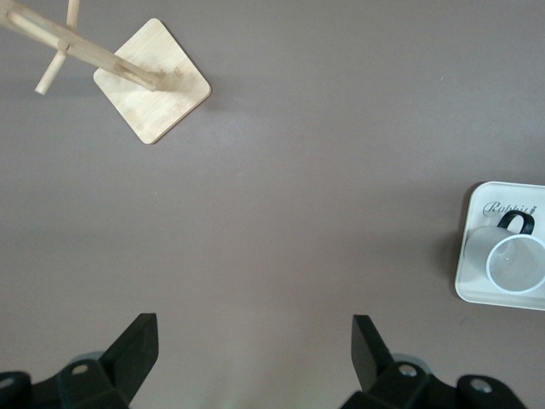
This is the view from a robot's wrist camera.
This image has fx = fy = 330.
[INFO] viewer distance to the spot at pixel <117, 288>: 66.4 cm
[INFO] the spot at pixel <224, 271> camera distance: 63.9 cm
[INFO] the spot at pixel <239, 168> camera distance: 60.6 cm
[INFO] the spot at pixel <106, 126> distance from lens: 61.8 cm
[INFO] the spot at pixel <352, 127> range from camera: 57.8 cm
